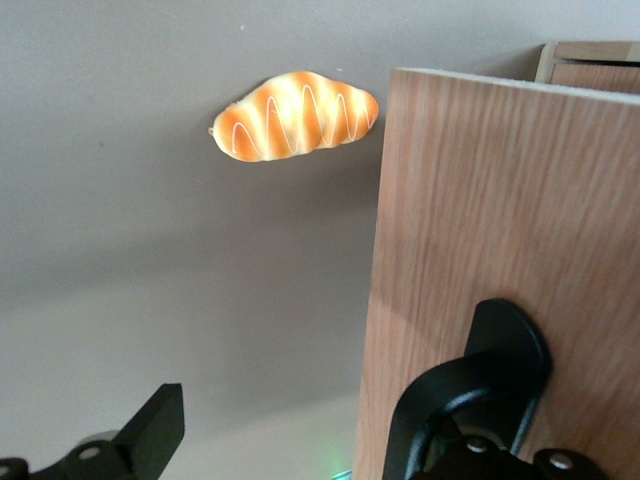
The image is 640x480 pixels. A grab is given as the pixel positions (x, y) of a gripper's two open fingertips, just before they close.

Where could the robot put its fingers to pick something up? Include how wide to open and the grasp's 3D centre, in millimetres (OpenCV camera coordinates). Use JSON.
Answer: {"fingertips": [[287, 56], [303, 160]], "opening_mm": 82, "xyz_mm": [-22, -110, 316]}

